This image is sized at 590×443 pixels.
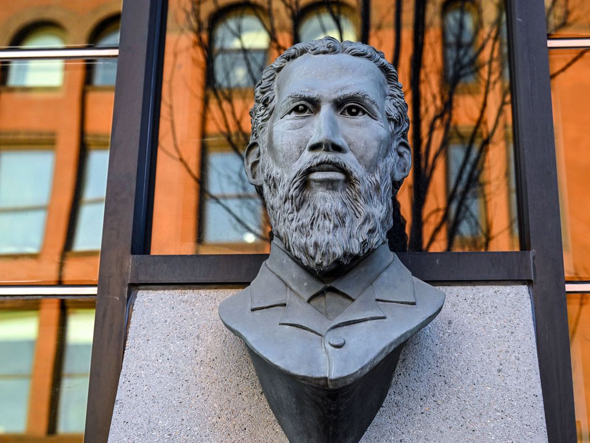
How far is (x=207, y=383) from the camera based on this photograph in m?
3.31

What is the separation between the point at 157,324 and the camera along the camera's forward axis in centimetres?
347

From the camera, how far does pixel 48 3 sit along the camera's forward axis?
15.0ft

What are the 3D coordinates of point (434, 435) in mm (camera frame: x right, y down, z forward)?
(616, 946, 3152)

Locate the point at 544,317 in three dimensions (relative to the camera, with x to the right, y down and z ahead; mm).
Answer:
(1221, 469, 3490)

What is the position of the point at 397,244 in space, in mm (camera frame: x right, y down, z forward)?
(566, 126, 3918)

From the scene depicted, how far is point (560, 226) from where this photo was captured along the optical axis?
3700 millimetres

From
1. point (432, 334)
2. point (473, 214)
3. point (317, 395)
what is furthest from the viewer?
point (473, 214)

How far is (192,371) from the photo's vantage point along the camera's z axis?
3333 mm

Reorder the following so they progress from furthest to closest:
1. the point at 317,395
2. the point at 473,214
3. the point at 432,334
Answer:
the point at 473,214
the point at 432,334
the point at 317,395

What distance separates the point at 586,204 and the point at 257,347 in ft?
7.34

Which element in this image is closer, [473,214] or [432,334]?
[432,334]

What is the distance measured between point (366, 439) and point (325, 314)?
2.03ft

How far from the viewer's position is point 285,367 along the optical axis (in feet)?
9.01

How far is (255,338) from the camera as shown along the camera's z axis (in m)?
2.91

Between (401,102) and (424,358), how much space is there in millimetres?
1213

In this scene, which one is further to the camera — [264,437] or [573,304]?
[573,304]

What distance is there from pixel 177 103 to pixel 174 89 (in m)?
0.09

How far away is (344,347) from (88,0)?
3.00 metres

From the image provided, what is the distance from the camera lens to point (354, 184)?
3.03 metres

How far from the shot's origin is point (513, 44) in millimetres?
4084

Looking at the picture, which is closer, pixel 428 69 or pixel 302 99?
pixel 302 99

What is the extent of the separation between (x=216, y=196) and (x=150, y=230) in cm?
44
